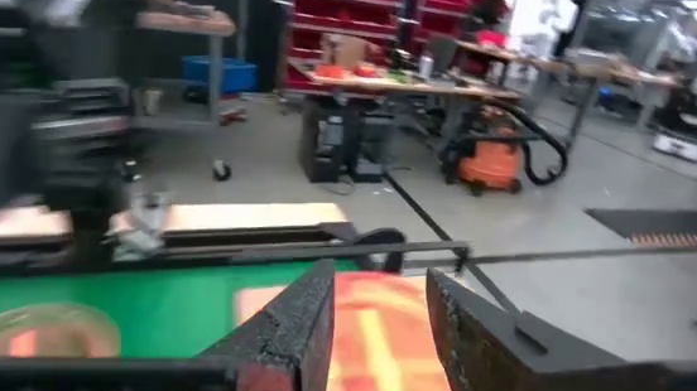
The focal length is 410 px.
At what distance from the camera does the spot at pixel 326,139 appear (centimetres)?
277.0 cm

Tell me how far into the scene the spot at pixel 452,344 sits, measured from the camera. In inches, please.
3.4 in

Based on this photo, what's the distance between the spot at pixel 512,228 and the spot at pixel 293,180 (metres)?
1.465 m

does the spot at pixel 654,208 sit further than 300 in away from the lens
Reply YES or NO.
NO

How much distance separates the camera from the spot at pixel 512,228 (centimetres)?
264.4 cm

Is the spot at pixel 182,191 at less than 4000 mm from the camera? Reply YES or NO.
YES

